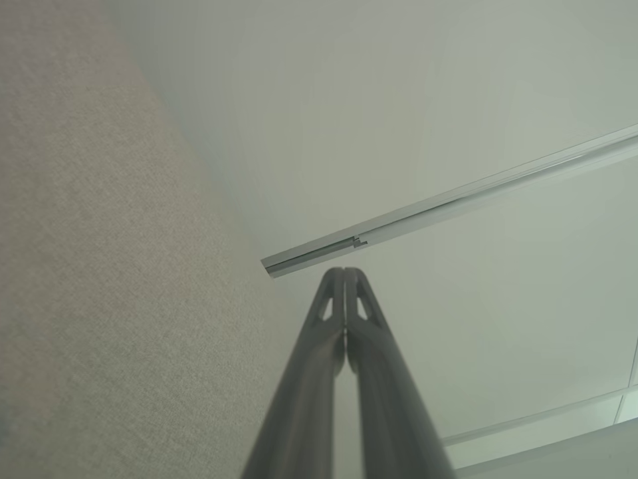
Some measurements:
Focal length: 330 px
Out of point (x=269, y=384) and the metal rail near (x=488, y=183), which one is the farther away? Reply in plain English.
The metal rail near (x=488, y=183).

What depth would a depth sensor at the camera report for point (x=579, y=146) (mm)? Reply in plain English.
It's about 680 millimetres away.

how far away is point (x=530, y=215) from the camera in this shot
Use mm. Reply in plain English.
It's 770 millimetres away.

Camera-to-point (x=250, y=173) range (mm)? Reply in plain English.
704 millimetres.

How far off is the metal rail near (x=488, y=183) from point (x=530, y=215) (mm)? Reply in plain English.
Roughly 158 millimetres in a straight line.

